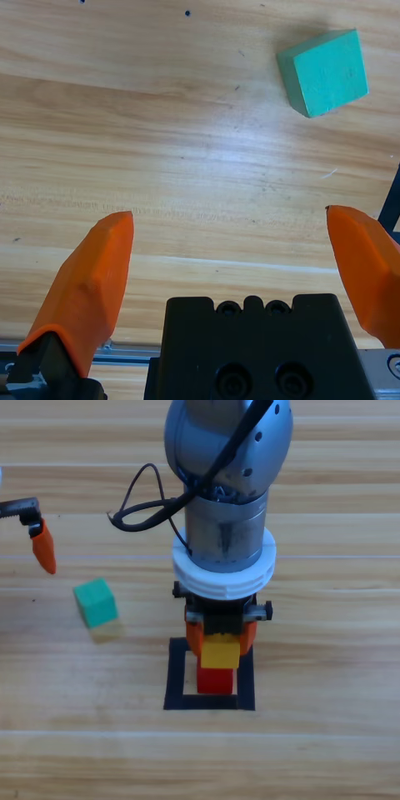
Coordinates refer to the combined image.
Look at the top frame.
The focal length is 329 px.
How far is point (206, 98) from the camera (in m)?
0.239
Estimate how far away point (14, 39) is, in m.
0.212
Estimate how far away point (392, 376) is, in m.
0.067
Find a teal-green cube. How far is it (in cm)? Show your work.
Position in the image: (324, 72)
Edges: (284, 88), (364, 59)
Size in the image = sqrt((364 - 284)^2 + (88 - 59)^2) = 85 px
Real size ≈ 5.3 cm
Distance = focal length * real size / size in the image = 329 * 5.3 / 85 = 20.5 cm
